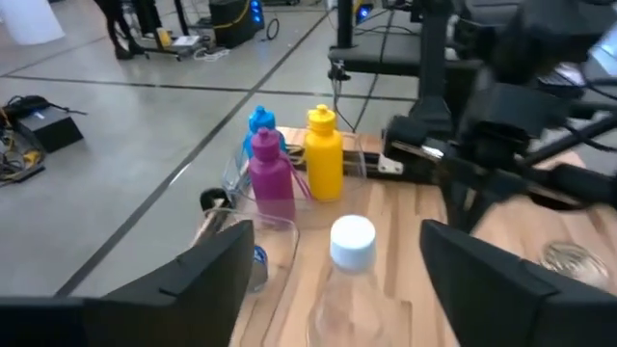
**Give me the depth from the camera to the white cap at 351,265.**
Approx. 205 mm

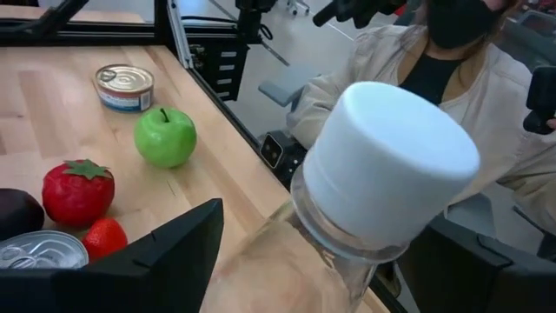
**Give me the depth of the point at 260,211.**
Approx. 392 mm

